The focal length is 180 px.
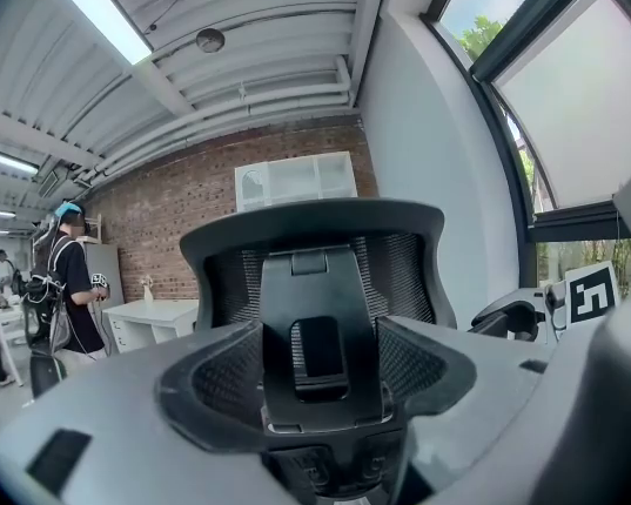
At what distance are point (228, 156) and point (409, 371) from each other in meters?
2.190

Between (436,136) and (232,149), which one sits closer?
(436,136)

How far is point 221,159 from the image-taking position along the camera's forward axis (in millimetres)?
1679

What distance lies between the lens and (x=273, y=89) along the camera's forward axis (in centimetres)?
143.1

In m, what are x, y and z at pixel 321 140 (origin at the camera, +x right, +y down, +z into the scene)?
(0.058, -1.179, 1.649)

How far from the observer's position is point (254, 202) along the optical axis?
1372 mm

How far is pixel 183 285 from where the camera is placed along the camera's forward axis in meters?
1.748

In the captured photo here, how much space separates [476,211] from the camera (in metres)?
0.571

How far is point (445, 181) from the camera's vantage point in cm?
71.8

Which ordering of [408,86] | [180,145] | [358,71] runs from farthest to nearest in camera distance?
[180,145]
[358,71]
[408,86]

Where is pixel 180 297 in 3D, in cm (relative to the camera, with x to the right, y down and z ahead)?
(-154.0, 54.8, 175.7)

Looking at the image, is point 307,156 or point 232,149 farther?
point 232,149

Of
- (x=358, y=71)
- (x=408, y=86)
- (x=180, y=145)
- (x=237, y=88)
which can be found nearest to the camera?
(x=408, y=86)

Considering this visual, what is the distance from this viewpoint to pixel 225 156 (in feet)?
5.503

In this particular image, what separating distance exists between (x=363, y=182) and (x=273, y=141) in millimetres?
1063

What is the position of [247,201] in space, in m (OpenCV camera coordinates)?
(-0.564, -0.414, 1.371)

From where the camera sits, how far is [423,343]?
0.212 ft

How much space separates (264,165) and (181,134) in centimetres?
115.3

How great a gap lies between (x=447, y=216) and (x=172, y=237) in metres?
2.514

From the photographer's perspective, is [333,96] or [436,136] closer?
[436,136]

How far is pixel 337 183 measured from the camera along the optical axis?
157.5cm

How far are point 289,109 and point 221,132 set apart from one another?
0.832 meters

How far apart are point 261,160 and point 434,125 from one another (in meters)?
1.587
